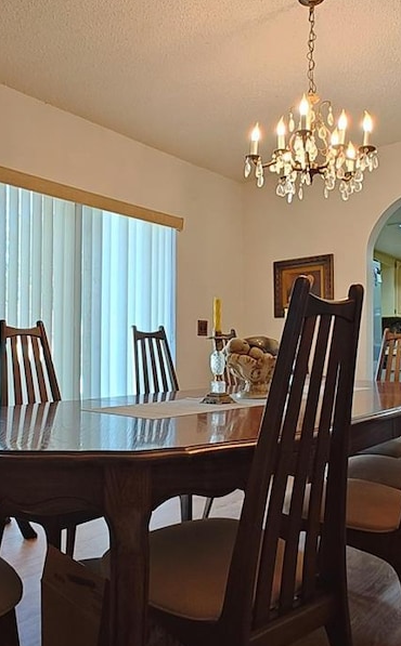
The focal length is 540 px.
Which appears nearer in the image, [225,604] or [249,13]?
[225,604]

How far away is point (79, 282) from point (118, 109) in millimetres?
1159

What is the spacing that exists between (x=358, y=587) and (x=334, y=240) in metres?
2.77

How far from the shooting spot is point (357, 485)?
186 centimetres

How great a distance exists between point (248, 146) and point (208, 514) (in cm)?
265

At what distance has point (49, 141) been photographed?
11.1 feet

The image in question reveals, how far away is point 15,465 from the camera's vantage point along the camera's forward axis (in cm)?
115

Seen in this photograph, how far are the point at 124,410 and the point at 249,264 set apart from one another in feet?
10.8

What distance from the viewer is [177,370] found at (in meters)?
4.28

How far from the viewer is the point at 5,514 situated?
173cm

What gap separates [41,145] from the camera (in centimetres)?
334

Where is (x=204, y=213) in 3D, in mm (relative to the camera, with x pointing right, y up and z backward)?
(33, 939, -4590)

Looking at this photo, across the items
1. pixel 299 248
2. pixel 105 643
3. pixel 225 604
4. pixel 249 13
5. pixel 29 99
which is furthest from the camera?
pixel 299 248

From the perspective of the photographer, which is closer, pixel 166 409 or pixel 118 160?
pixel 166 409

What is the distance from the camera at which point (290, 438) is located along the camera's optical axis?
1.09m

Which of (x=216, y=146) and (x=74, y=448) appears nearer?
(x=74, y=448)

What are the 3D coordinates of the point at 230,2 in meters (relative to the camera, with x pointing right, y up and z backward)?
(0.13, 1.41, -2.31)

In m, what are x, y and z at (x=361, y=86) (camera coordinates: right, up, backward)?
(0.95, 1.40, -3.11)

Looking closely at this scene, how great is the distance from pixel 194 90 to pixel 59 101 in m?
0.85

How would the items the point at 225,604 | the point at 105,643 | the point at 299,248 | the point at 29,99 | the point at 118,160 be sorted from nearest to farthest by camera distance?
the point at 225,604
the point at 105,643
the point at 29,99
the point at 118,160
the point at 299,248

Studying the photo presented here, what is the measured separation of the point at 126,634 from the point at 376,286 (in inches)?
186

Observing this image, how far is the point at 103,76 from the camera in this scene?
303 cm

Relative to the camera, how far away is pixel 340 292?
4227mm
